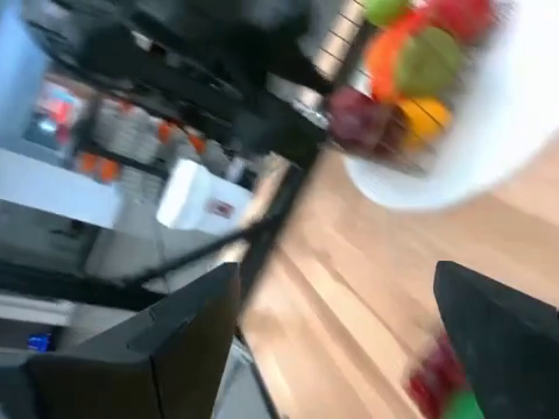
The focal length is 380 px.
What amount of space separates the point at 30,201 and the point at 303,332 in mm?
5626

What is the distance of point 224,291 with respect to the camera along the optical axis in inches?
3.53

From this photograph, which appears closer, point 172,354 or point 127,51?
point 172,354

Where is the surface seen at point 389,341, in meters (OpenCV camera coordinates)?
(0.129, 0.155, 0.433)

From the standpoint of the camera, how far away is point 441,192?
43.4 centimetres

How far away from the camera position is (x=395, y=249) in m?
0.470

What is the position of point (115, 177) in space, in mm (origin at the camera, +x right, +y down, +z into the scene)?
(-1043, -205, 2464)

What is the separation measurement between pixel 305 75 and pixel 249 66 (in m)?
0.081

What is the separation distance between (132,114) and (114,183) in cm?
47.3

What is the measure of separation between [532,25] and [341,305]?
40.8 centimetres

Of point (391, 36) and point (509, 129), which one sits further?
point (391, 36)

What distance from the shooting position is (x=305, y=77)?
0.416 meters

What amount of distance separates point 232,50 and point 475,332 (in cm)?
31.9

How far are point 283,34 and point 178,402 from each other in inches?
13.30

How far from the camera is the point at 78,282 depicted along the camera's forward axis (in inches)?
24.00

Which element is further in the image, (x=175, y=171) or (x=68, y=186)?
(x=68, y=186)

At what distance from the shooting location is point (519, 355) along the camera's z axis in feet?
0.223

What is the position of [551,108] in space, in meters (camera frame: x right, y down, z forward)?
(0.269, -0.100, 0.356)

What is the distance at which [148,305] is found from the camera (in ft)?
2.183

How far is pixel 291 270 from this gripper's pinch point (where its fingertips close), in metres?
0.546

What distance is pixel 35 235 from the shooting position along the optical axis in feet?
17.345

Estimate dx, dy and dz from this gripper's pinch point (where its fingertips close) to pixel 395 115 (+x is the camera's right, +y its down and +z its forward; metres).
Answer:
(0.109, -0.120, 0.293)

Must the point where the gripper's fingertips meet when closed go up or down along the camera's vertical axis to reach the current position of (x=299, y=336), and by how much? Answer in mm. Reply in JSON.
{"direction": "down", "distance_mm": 176}

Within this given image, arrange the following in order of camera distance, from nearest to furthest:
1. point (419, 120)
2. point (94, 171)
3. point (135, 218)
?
point (419, 120) → point (94, 171) → point (135, 218)

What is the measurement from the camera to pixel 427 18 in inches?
17.53

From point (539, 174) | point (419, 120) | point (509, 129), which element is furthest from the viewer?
point (419, 120)

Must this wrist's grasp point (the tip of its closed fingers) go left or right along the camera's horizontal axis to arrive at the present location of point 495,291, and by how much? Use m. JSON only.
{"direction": "right", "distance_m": 0.031}
